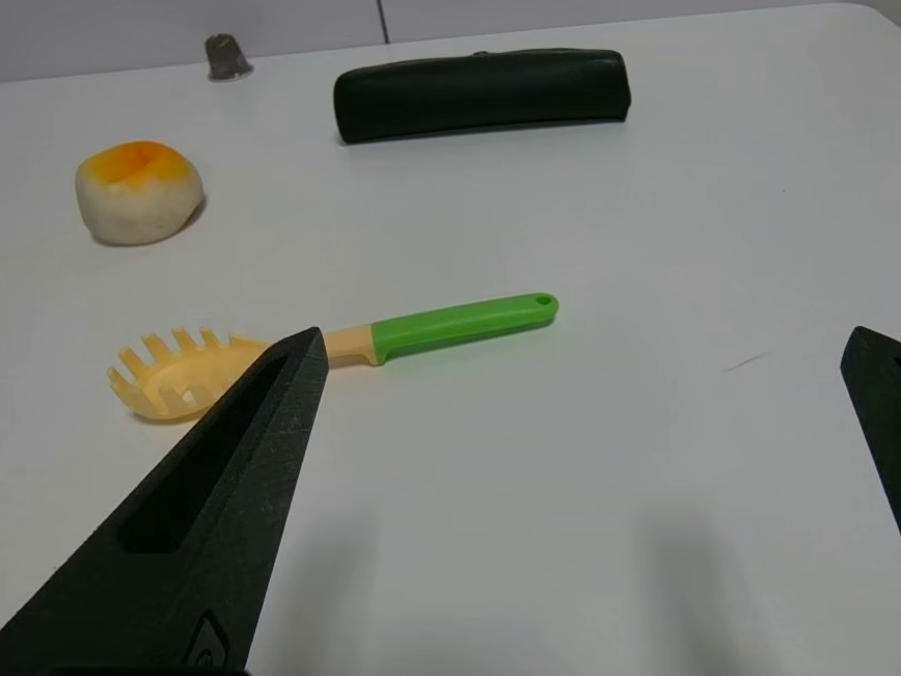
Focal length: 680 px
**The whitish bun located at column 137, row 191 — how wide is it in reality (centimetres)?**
6.6

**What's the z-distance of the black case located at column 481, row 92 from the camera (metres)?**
0.433

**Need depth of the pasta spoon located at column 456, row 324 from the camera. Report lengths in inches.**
11.7

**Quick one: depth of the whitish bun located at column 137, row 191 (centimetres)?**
37.0

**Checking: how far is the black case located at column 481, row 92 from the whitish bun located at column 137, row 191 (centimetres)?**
21.2

